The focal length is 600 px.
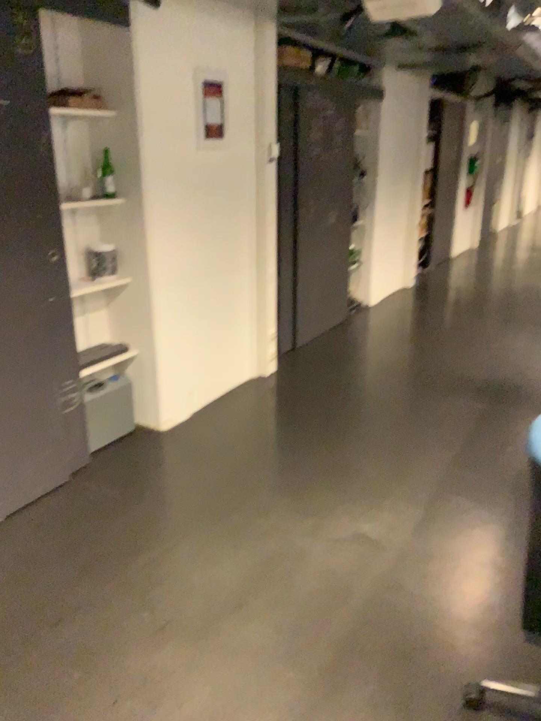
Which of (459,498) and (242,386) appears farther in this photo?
(242,386)

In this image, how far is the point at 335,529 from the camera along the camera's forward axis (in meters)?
2.53

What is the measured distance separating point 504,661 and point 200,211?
8.52 feet

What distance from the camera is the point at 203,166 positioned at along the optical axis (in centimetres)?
337

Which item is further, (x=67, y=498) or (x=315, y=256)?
(x=315, y=256)

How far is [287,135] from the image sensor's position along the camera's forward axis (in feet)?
13.7

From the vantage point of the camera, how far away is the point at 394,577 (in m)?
2.25

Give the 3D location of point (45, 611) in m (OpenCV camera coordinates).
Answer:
(-0.77, 0.89, 2.08)

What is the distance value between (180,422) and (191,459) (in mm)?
446

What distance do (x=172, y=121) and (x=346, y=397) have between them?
1.95m

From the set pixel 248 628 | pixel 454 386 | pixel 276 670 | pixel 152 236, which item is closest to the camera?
pixel 276 670

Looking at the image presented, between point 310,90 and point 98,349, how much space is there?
2610mm

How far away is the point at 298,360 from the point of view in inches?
179

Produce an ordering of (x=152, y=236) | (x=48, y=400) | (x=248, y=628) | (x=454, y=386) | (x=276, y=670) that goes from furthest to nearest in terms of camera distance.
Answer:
(x=454, y=386) → (x=152, y=236) → (x=48, y=400) → (x=248, y=628) → (x=276, y=670)

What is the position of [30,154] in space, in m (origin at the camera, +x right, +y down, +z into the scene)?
(-0.95, -0.79, 2.40)

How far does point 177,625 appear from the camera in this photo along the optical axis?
2.00 m

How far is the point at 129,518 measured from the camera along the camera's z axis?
102 inches

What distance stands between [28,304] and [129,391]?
970 millimetres

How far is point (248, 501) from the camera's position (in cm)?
273

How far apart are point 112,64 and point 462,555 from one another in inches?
106

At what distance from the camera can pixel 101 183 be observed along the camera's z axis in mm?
3012

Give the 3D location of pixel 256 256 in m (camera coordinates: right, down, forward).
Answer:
(-0.09, -0.64, 4.00)

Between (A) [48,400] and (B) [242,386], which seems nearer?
(A) [48,400]
